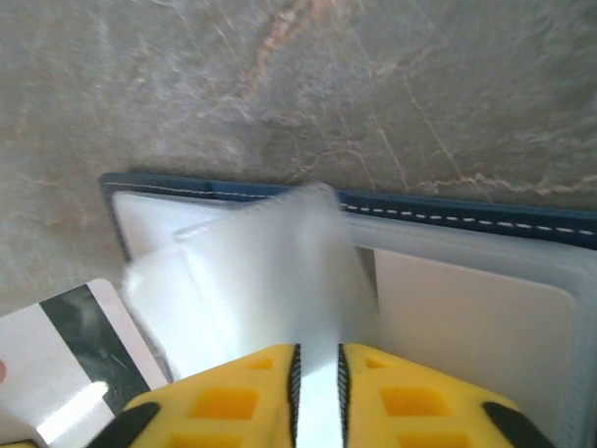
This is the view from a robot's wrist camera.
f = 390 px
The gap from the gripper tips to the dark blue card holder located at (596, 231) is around 6 cm.
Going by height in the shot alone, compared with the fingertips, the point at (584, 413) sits lower.
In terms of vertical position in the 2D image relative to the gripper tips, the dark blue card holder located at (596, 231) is further up.
